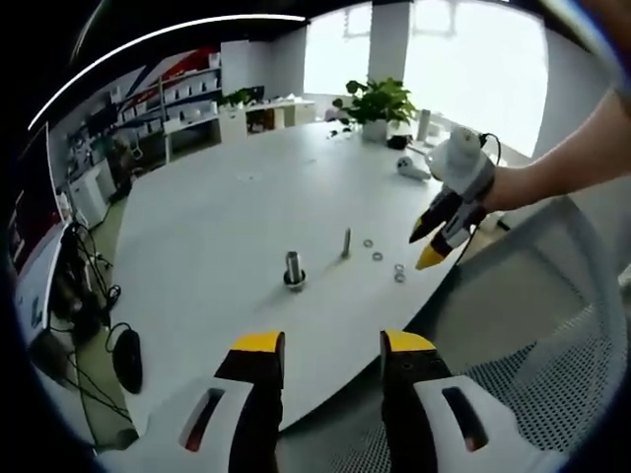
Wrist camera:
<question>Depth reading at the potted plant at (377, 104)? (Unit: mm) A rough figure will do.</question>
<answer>825 millimeters</answer>
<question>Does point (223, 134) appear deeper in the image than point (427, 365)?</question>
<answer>yes</answer>
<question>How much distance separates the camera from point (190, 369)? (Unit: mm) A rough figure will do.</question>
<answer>207 millimeters</answer>
